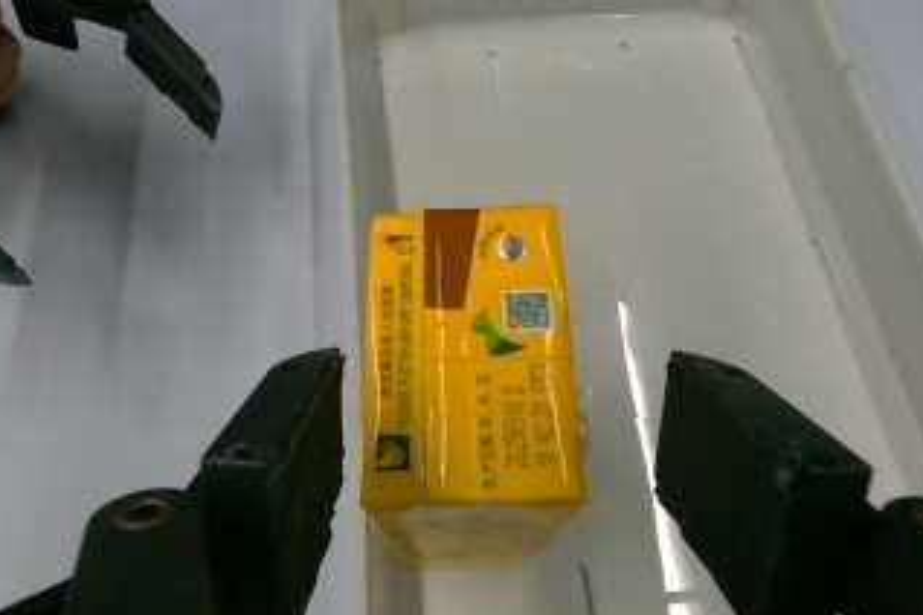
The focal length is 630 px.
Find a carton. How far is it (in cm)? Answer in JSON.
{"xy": [471, 378], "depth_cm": 12.1}
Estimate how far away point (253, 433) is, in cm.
7.5
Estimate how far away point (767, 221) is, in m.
0.266
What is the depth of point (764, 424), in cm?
7.6
